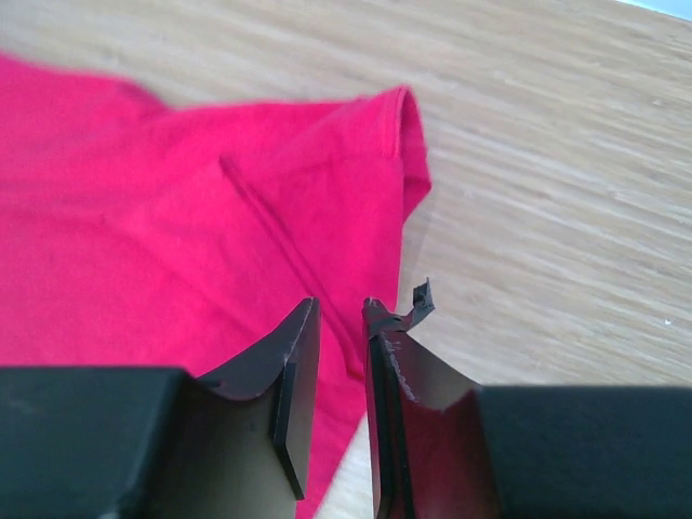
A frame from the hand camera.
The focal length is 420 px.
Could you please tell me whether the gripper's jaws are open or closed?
Slightly open

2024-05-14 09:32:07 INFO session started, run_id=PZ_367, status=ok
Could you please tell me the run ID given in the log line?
PZ_367

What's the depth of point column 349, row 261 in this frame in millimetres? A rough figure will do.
277 mm.

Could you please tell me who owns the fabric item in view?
Can't tell from the photo

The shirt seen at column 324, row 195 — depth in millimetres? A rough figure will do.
283 mm.

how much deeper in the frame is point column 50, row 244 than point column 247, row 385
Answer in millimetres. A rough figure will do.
219 mm.

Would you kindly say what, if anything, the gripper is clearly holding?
The gripper doesn't appear to be holding anything between its jaws.

